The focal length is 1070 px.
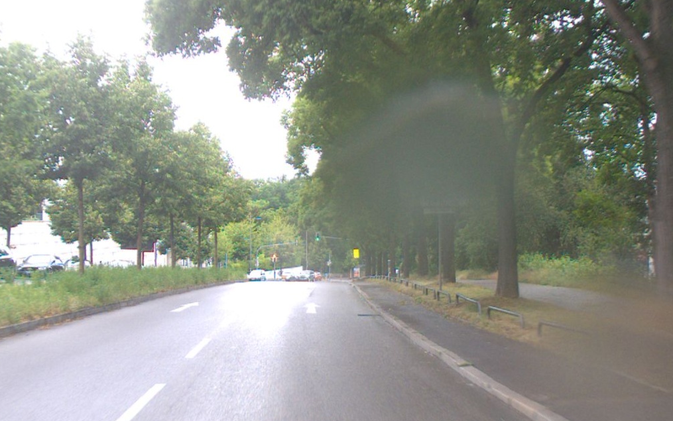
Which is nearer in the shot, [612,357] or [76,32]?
[612,357]

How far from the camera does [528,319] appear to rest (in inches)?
728

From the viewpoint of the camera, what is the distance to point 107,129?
28.9 m

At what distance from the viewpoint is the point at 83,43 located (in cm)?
2919

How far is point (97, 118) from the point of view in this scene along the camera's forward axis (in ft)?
98.1

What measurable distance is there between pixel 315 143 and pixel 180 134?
26.7ft

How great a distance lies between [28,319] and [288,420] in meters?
11.1

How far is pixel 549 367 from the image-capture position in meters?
12.3

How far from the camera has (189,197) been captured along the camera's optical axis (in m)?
46.5

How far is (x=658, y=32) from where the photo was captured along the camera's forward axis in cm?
1246

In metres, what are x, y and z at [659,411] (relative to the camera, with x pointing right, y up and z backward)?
(2.74, -1.62, -9.10)

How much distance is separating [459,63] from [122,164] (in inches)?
517

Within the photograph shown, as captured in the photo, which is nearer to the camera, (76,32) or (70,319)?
(70,319)

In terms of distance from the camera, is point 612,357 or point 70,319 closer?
point 612,357

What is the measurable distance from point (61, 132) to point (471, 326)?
1665cm

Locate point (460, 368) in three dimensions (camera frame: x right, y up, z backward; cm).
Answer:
(157, -191, -1351)

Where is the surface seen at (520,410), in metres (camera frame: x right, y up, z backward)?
(1.76, -1.82, -10.27)

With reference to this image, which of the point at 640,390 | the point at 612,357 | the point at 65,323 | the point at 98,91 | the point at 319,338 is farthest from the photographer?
the point at 98,91

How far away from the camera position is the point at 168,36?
71.7 feet

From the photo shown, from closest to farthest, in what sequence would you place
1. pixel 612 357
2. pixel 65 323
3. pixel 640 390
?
pixel 640 390 → pixel 612 357 → pixel 65 323

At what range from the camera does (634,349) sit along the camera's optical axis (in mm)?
12310

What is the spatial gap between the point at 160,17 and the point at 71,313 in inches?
243

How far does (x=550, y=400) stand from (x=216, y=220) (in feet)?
150
